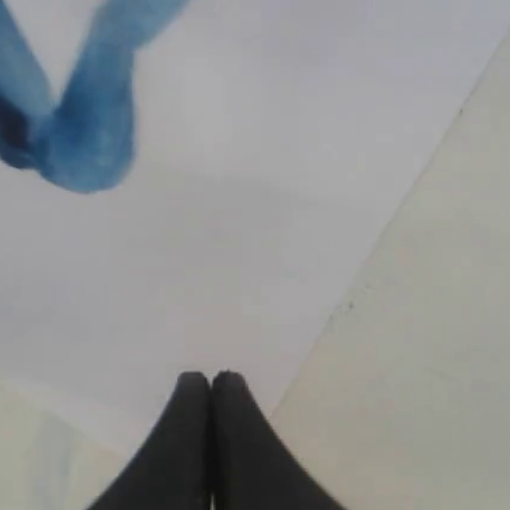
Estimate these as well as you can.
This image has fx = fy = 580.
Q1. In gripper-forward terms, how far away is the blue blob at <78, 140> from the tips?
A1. It's 6.6 cm.

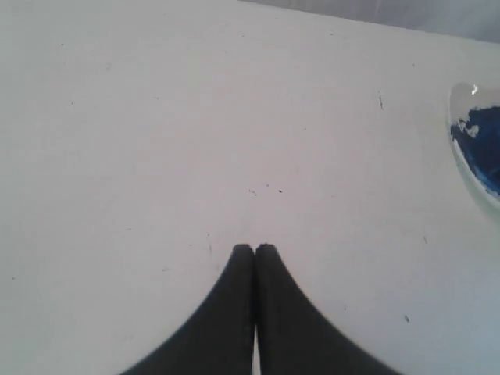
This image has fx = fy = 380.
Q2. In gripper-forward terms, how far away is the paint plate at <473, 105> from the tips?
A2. It's 33.2 cm.

